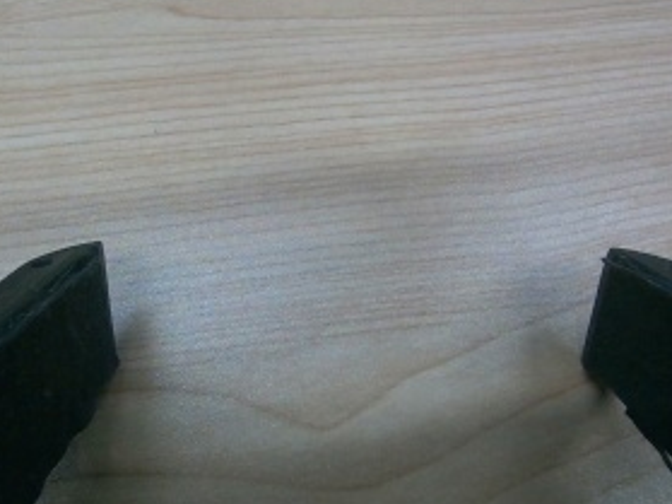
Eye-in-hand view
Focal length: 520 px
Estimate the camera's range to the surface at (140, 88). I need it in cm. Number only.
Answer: 17
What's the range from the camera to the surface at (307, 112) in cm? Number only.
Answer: 17
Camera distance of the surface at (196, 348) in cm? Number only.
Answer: 11
